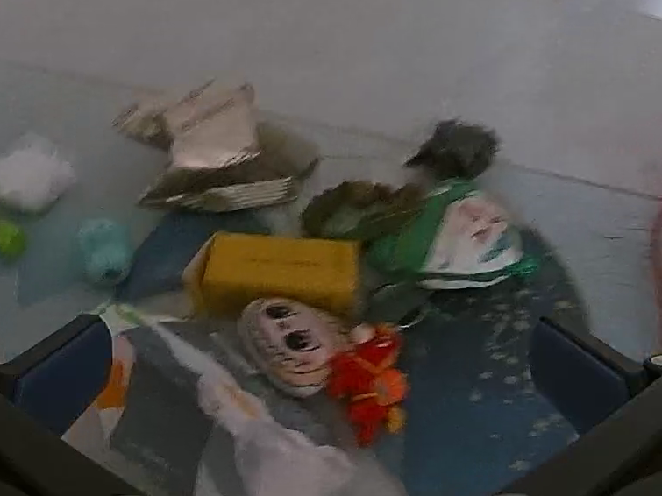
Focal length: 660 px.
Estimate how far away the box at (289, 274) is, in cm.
30.9
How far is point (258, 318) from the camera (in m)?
0.277
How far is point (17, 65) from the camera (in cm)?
49.8
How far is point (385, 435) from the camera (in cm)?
26.9
